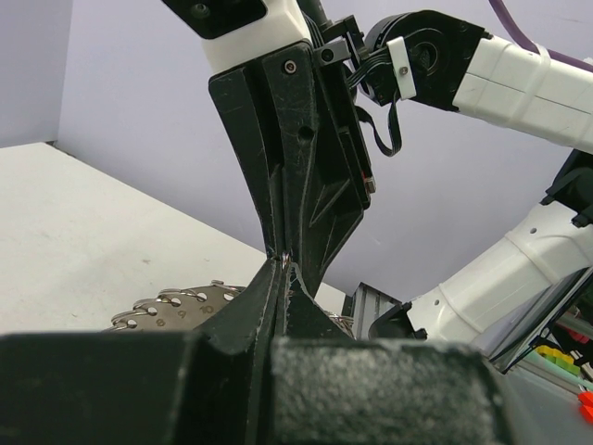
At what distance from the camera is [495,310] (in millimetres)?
371

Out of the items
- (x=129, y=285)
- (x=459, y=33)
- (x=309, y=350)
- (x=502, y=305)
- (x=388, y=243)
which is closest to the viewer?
(x=309, y=350)

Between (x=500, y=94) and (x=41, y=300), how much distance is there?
0.52 m

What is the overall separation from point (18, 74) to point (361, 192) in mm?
745

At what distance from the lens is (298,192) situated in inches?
6.88

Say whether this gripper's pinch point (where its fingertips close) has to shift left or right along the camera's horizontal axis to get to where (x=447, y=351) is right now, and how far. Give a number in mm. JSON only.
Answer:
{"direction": "right", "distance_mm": 19}

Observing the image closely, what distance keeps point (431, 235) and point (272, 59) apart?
58.6cm

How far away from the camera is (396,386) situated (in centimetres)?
3.1

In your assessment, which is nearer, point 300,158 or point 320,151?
point 300,158

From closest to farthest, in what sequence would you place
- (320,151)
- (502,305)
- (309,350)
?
(309,350) → (320,151) → (502,305)

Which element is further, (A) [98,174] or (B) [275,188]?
(A) [98,174]

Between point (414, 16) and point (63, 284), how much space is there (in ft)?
1.60

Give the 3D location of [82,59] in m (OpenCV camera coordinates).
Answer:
(-0.431, -0.338, 0.730)

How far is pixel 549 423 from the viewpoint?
0.60 m

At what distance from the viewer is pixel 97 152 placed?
0.80 metres

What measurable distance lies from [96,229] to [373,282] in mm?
519

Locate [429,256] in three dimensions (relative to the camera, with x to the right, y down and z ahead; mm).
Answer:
(260, 57, 701)

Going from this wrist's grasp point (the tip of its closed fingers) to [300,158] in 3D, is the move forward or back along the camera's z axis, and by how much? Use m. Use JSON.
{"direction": "forward", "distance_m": 0.027}

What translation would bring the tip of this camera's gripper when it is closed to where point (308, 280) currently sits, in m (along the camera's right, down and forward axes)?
(0.011, 0.008, 0.022)

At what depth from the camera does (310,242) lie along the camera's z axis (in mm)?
179

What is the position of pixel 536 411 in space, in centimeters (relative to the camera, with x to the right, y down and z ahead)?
(41.2, 31.3, 61.2)

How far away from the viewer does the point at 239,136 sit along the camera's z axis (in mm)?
189

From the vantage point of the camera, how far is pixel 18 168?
0.64 metres

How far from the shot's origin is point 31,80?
683 mm

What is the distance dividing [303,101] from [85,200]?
1.943ft

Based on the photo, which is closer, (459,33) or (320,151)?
(320,151)

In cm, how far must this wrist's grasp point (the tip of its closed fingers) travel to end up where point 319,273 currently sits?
3.9
